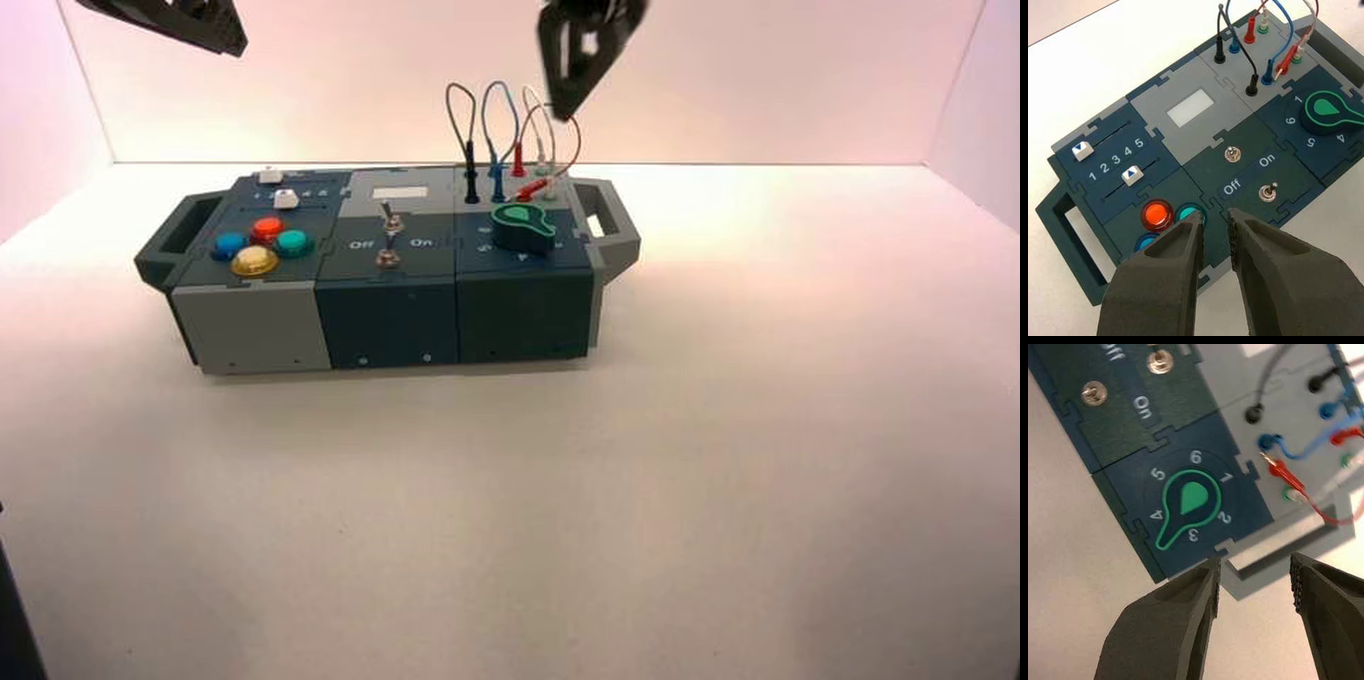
I want to know how far the point at (1326, 599) is from the loose plug at pixel (1285, 473). (in millimeters) distance from the point at (1326, 599) to the loose plug at pixel (1285, 473) is roughly 149 millimeters
Tell me how far into the scene the blue plug at pixel (1269, 441) sits, measured from the camera. (in millimeters) The range from the camera to the blue plug at pixel (1269, 441) is 230 millimeters.
Find the distance between the loose plug at pixel (1285, 473) and the camera. (in millimeters) The loose plug at pixel (1285, 473) sits 228 millimeters from the camera.
Distance of the point at (1286, 451) from camera < 95 millimeters? no
How far from the camera would you say the green knob at pixel (1187, 506) is (millimeters)? The z-distance from the camera to the green knob at pixel (1187, 506) is 219 millimeters.
Between the point at (1092, 578) and the blue plug at pixel (1269, 441), what's the distance (millimeters)? The point at (1092, 578) and the blue plug at pixel (1269, 441) are 238 millimeters apart.
